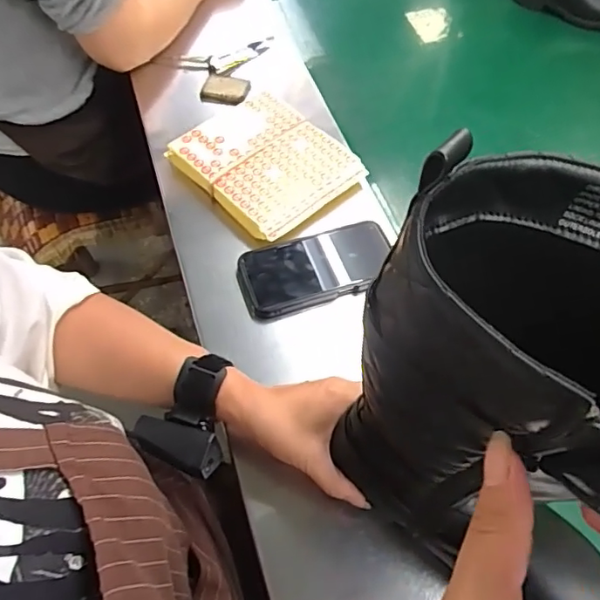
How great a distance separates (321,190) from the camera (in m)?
0.609

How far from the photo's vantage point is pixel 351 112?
1.279 m

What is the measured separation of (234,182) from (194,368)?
25.7cm

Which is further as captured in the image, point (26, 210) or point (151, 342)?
point (26, 210)

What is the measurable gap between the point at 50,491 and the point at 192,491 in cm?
24.2

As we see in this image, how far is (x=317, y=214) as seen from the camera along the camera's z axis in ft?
1.994

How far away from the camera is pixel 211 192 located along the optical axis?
2.005 feet

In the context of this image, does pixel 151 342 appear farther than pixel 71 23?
No

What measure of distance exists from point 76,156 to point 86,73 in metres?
0.118

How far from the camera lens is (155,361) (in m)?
0.438

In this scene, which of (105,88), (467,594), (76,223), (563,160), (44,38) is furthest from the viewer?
(76,223)

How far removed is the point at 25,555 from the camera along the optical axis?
0.805 ft

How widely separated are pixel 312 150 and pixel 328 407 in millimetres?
346

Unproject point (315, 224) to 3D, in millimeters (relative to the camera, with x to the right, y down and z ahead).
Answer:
(17, -86, 604)

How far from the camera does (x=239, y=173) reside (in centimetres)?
60.8

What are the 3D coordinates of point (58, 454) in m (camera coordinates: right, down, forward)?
(-0.128, 0.082, 0.282)

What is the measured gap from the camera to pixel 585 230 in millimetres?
211

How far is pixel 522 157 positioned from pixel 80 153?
29.23 inches

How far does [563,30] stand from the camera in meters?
0.919

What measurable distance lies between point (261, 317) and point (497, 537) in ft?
1.277

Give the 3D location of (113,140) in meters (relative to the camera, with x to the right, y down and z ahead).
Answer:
(-0.277, -0.237, 0.787)

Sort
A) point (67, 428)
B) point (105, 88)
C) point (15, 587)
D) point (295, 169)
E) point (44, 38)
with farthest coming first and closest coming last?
point (105, 88), point (44, 38), point (295, 169), point (67, 428), point (15, 587)

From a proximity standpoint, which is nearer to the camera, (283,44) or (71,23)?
(71,23)
